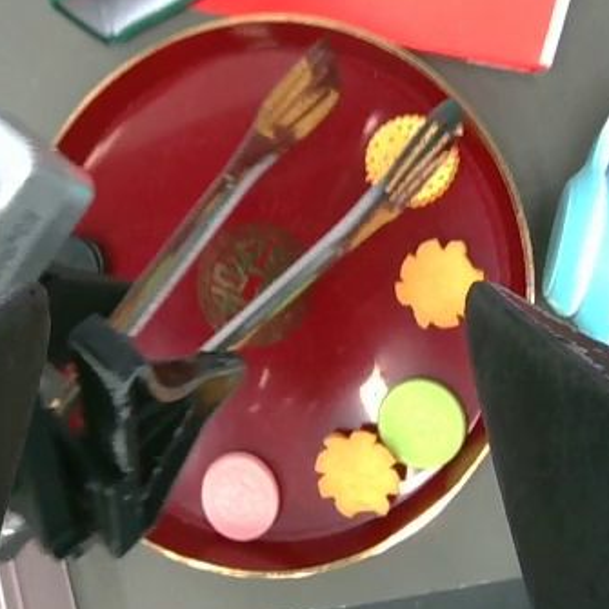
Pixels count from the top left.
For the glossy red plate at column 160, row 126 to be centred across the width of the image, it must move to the right.
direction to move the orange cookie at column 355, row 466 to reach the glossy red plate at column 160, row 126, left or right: left
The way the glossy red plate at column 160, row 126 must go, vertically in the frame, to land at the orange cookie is down.
